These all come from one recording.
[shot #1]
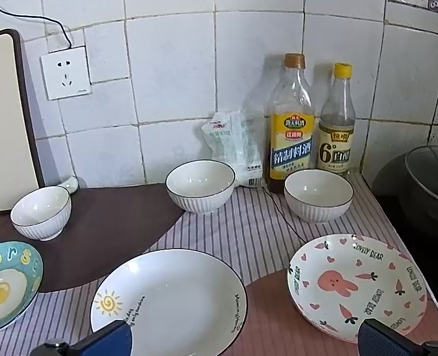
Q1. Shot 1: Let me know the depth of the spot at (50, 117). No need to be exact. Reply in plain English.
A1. The distance between the camera and the spot at (50, 117) comes out to 62 centimeters.

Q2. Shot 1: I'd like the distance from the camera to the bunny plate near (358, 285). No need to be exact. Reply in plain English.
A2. The distance between the lens and the bunny plate near (358, 285) is 43 centimeters.

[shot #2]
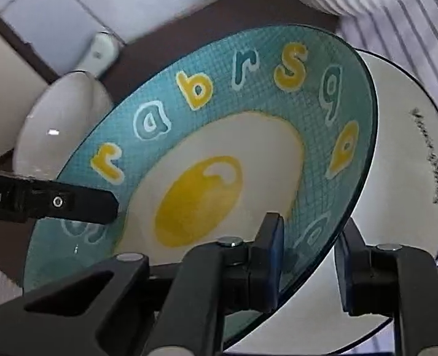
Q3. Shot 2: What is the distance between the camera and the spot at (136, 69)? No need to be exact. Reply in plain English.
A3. Along the camera's viewing axis, the spot at (136, 69) is 43 centimeters out.

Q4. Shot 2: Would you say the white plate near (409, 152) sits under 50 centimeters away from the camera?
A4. yes

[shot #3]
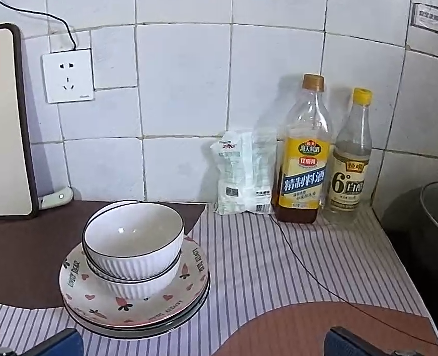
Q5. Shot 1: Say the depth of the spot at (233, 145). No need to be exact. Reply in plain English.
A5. The camera is separated from the spot at (233, 145) by 63 centimeters.

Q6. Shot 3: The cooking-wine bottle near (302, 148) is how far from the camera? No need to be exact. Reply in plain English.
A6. The estimated depth of the cooking-wine bottle near (302, 148) from the camera is 57 centimeters.

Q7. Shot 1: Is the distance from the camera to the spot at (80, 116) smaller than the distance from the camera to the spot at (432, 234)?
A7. no

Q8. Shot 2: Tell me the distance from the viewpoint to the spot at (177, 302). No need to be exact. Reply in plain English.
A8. Along the camera's viewing axis, the spot at (177, 302) is 8 centimeters out.

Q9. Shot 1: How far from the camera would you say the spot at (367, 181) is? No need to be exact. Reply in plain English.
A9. The z-distance from the camera to the spot at (367, 181) is 70 centimeters.

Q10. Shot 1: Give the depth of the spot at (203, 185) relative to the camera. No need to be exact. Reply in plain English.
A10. Looking through the camera, the spot at (203, 185) is about 63 centimeters away.

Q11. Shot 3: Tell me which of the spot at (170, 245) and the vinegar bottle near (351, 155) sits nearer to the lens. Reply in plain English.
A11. The spot at (170, 245) and the vinegar bottle near (351, 155) differ in depth, and the closer of them is the spot at (170, 245).

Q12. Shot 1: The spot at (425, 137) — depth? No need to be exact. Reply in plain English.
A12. The distance between the lens and the spot at (425, 137) is 66 centimeters.

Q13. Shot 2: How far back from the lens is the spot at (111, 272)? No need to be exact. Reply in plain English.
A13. Relative to the camera, the spot at (111, 272) sits at a depth of 9 centimeters.

